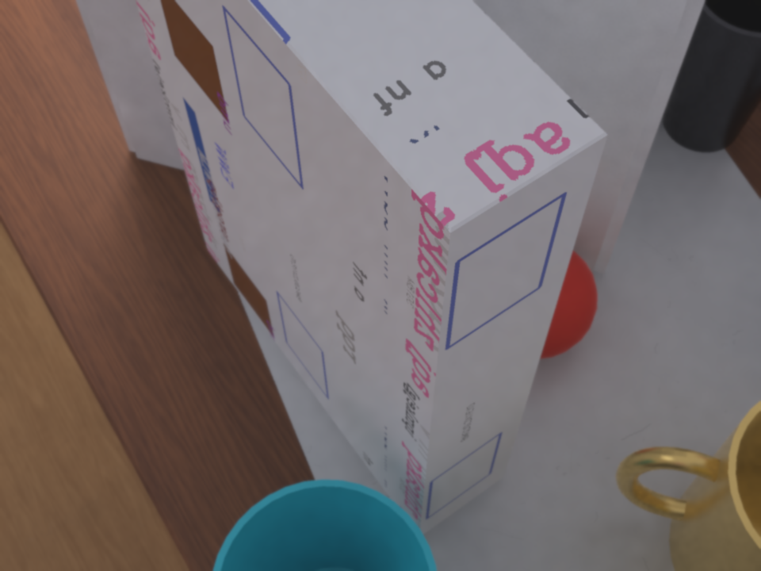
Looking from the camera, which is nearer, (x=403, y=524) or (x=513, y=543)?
(x=403, y=524)

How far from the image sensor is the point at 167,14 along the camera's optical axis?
0.394m

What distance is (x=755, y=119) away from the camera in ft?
2.101

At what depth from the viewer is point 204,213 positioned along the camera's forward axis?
0.546 m

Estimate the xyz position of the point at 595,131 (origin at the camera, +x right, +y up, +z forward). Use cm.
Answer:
(5.7, 4.1, 28.3)

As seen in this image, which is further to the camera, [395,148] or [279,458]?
[279,458]

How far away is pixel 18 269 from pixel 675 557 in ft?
3.801

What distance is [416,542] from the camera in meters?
0.435

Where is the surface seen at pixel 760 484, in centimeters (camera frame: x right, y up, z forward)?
(18.8, -9.9, 52.7)

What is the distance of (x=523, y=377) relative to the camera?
41.4cm

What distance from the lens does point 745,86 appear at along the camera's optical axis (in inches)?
22.26

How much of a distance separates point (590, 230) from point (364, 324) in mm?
202

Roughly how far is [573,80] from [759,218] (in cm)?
20.5

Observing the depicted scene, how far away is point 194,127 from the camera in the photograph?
45.7 cm

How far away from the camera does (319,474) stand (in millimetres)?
534

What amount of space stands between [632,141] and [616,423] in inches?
5.96

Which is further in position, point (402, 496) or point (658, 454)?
point (402, 496)

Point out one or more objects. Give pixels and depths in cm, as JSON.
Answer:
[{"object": "mug", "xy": [709, 501], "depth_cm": 45.3}]
